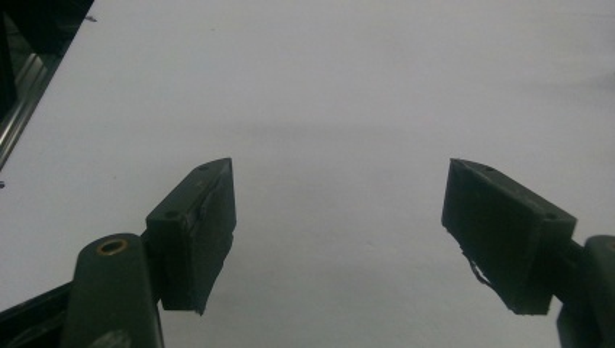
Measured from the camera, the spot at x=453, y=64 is 21.5cm away.
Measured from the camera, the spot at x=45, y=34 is 103.0cm away.
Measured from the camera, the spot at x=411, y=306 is 12.3cm away.
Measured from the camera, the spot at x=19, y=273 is 11.6cm away.
